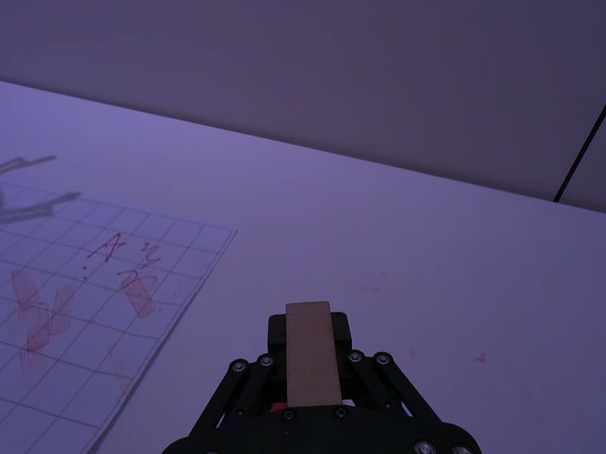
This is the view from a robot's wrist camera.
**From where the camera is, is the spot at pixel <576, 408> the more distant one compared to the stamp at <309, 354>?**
Yep

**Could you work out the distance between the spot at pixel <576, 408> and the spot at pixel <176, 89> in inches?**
Roughly 18.8 in.

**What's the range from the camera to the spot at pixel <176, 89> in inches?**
I'd estimate 18.2 in.

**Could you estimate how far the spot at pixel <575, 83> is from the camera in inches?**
Around 12.8 in.

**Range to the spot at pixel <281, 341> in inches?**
Depth: 5.9 in.

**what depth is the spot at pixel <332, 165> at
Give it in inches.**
I'd say 16.2 in.

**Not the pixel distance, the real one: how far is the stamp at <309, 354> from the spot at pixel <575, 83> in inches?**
approx 13.1 in

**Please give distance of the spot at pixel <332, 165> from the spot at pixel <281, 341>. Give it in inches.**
About 11.2 in.

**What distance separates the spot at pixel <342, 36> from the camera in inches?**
Close to 14.3 in.

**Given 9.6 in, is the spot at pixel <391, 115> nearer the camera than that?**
Nope

